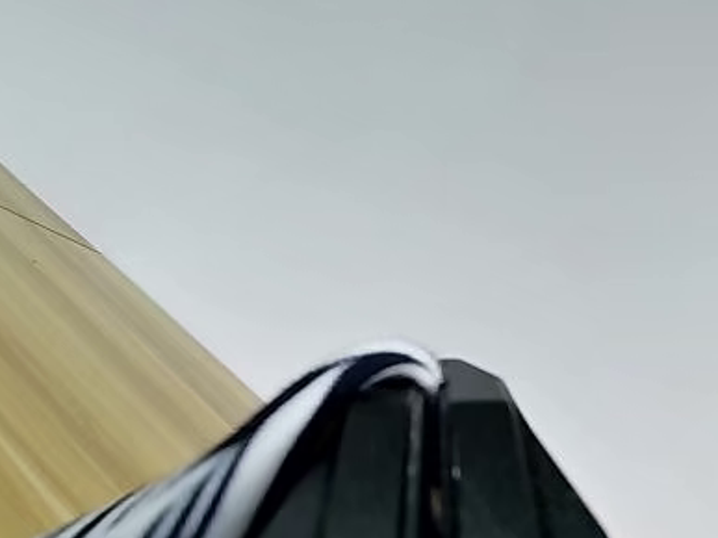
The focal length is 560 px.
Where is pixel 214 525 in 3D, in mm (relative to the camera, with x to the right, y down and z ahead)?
(-17, 30, 63)

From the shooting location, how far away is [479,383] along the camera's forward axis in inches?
2.93

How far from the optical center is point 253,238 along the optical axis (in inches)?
26.79

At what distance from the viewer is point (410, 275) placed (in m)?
0.627

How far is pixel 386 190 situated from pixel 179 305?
282 mm

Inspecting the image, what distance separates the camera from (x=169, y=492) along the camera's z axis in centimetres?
7.0

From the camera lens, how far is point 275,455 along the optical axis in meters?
0.064

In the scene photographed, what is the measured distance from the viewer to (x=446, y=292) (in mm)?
613

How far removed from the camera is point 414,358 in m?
0.081

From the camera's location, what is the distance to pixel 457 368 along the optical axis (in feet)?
0.262

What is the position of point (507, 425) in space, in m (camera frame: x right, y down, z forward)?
(0.018, 0.019, 0.066)

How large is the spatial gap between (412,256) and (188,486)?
0.571 metres

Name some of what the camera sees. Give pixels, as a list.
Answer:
- plain whitish backdrop [613,82]
